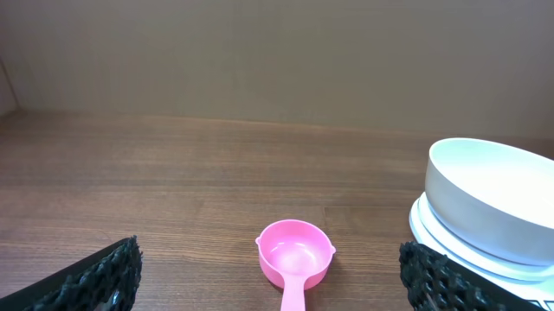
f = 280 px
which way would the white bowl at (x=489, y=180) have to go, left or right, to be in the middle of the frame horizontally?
left

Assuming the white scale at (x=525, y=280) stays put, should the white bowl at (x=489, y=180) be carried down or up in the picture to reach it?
down

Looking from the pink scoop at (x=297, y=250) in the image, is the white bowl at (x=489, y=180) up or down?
up

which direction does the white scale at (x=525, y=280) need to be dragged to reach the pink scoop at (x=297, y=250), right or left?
left

